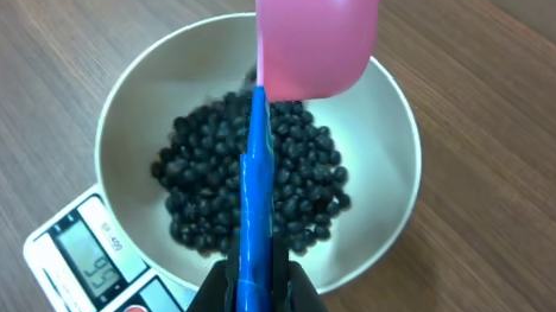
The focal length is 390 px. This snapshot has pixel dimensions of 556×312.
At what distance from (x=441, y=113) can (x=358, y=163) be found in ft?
0.413

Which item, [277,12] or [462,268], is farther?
[462,268]

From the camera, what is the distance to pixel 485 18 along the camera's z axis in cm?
38.8

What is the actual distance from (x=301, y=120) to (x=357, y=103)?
0.133 ft

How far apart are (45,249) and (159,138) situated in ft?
0.350

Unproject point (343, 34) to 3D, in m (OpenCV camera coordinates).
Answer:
(0.020, -0.036, 0.115)

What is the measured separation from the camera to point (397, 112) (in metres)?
0.217

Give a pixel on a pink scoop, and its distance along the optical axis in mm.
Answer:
[316, 8], 110 mm

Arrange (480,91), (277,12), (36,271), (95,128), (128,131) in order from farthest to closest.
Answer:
1. (480,91)
2. (95,128)
3. (36,271)
4. (128,131)
5. (277,12)

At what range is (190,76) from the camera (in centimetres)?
25.0

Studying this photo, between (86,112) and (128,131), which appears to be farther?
(86,112)

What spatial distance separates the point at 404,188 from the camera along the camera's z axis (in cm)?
20.1

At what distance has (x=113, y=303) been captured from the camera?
0.780ft

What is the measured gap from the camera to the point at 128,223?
18.6 cm

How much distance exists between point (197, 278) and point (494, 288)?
211 mm

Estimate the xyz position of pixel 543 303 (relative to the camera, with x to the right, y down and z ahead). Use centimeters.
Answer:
(18.1, 10.0, 27.4)

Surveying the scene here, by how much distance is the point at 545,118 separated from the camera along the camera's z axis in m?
0.340

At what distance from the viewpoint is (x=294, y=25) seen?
112 millimetres

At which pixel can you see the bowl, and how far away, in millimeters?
(127, 115), 217 millimeters
